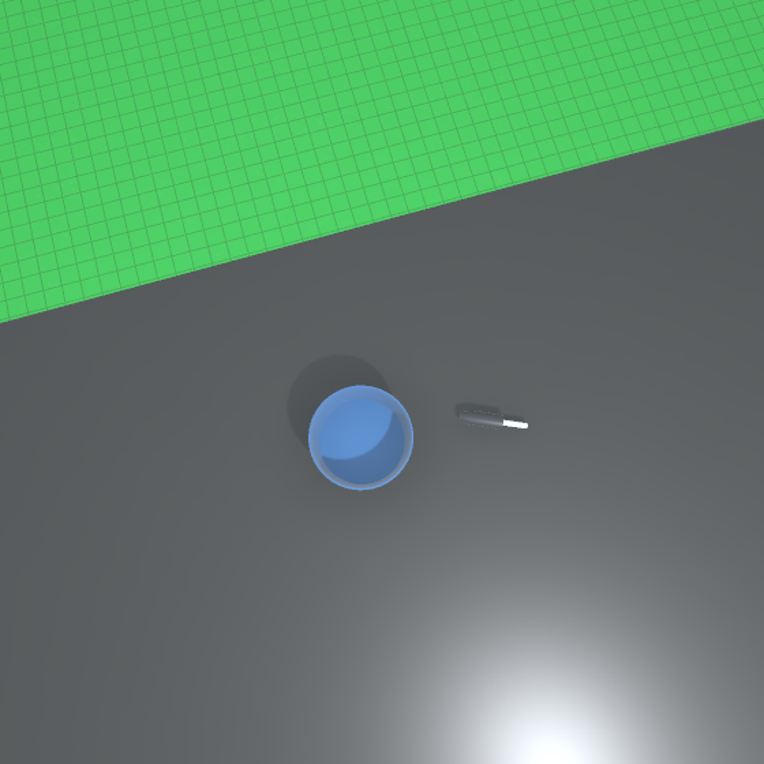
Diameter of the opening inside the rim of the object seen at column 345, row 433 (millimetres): 68 millimetres
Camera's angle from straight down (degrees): 11 deg
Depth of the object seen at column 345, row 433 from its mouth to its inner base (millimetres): 27 millimetres
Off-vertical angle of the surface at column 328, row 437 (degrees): 89 deg
